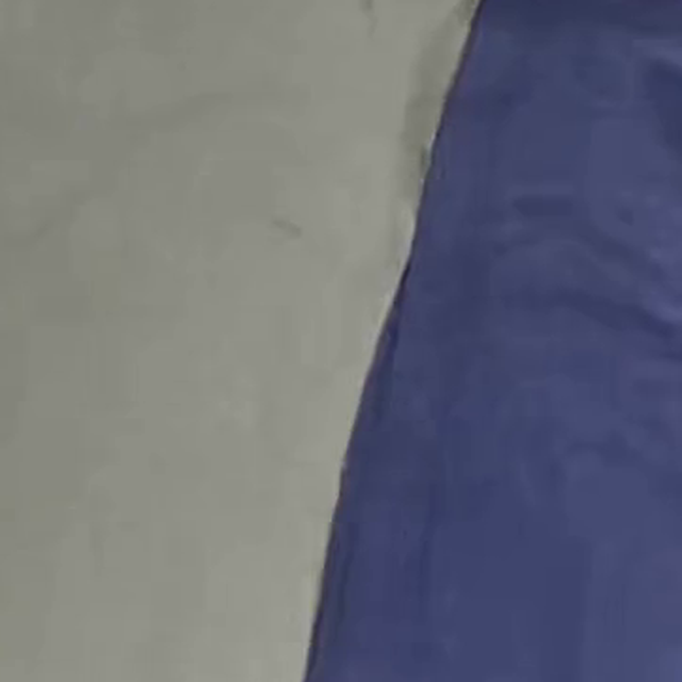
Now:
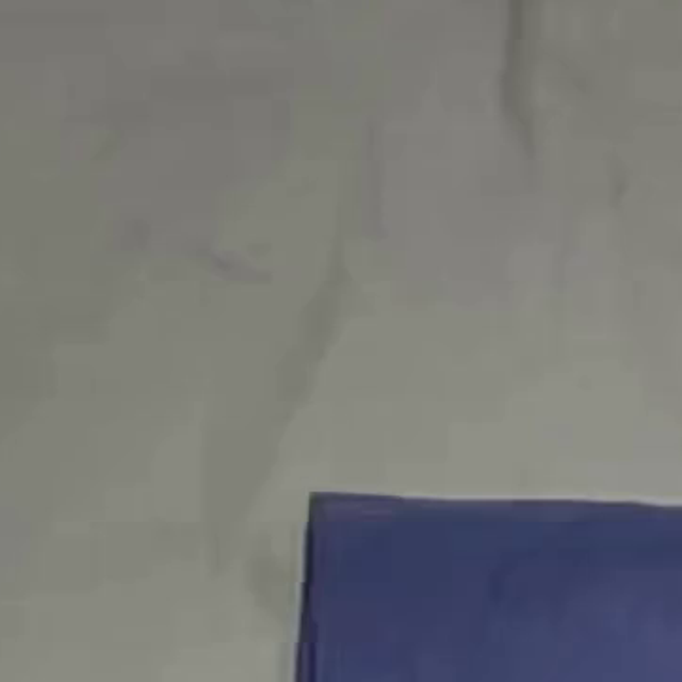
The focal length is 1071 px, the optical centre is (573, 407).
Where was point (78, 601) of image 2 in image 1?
[139, 514]
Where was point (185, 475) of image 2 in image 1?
[245, 415]
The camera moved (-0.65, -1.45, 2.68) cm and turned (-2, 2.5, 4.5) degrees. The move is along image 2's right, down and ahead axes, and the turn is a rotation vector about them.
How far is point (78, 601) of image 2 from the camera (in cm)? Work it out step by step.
Same point in image 1: (139, 514)
Lens distortion: too large to triangulate
Depth by eye ≈ 19.5 cm
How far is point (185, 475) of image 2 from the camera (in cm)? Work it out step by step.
Same point in image 1: (245, 415)
Lens distortion: too large to triangulate
Depth by eye ≈ 21.5 cm
